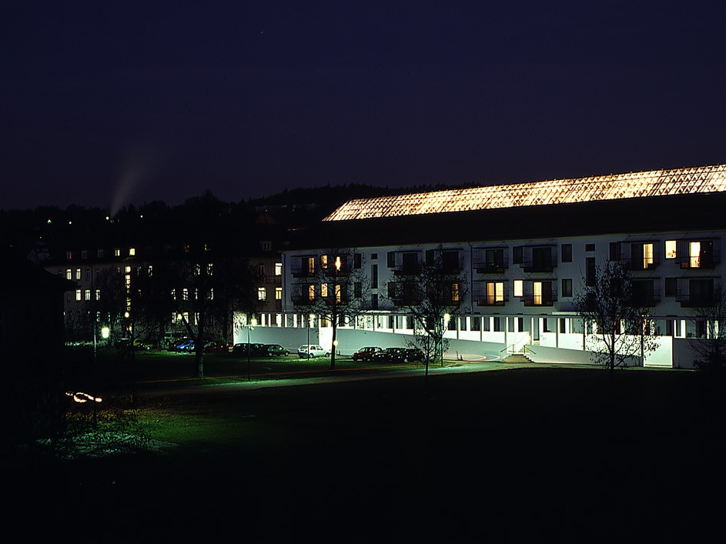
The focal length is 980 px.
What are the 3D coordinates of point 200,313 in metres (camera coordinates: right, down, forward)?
(-10.91, 2.81, 66.99)

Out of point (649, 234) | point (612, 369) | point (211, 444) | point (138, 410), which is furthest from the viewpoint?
point (649, 234)

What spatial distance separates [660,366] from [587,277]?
9.94 meters

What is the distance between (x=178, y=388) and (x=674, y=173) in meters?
42.6

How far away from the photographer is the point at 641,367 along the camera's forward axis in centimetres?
6549

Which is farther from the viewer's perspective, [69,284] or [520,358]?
[520,358]

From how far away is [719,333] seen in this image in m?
59.5

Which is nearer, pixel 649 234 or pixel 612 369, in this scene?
pixel 612 369

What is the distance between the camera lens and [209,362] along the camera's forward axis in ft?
248

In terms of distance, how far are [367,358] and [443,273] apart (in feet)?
30.9

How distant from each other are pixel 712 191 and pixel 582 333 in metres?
14.3

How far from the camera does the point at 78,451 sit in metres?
30.1

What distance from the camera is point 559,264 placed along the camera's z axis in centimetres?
7475

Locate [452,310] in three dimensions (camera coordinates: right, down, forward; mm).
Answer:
(7121, 3066, 77768)

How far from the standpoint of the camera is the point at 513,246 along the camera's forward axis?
255 ft

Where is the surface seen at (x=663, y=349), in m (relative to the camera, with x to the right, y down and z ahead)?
(20.65, 5.34, 66.08)

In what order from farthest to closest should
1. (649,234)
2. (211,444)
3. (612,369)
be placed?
(649,234) → (612,369) → (211,444)

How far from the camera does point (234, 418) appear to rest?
41.5m

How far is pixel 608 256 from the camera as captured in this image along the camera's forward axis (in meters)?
71.7

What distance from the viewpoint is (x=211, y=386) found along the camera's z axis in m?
56.3

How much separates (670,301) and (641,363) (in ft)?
17.5

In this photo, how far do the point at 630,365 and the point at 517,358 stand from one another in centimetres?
1026

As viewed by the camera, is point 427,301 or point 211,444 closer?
point 211,444
